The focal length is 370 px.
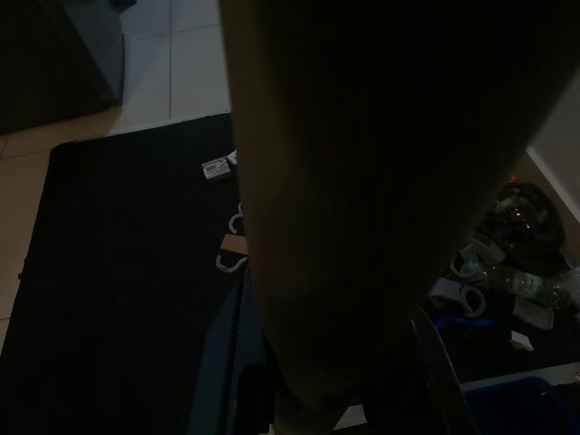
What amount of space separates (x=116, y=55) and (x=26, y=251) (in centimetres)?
42.0

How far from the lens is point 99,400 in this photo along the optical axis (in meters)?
0.407

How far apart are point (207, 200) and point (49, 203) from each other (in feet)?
0.870

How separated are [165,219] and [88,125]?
296mm

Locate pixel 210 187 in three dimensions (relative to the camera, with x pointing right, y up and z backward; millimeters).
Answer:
(-130, 45, -551)

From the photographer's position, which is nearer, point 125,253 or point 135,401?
point 135,401

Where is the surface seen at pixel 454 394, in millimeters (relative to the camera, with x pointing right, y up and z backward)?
(27, -31, -62)

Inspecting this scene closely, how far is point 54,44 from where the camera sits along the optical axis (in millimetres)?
561

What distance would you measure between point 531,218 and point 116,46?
793 mm

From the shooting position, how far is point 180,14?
2.663ft

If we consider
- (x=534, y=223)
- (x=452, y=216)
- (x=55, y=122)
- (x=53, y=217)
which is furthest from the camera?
(x=55, y=122)

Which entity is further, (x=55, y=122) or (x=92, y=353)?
(x=55, y=122)

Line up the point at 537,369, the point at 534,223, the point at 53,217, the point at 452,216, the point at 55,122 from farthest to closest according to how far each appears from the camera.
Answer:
the point at 55,122 → the point at 53,217 → the point at 534,223 → the point at 537,369 → the point at 452,216

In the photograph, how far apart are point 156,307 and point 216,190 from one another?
0.187 meters

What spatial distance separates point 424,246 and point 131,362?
0.461 m

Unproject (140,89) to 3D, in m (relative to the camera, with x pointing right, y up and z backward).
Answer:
(-0.307, 0.251, -0.705)

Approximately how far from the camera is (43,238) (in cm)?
53.3

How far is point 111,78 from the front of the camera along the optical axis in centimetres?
65.6

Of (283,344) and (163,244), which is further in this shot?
(163,244)

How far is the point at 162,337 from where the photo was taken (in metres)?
0.438

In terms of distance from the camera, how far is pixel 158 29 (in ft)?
2.595

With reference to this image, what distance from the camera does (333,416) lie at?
3.45 inches

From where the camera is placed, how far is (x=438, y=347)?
0.070 meters
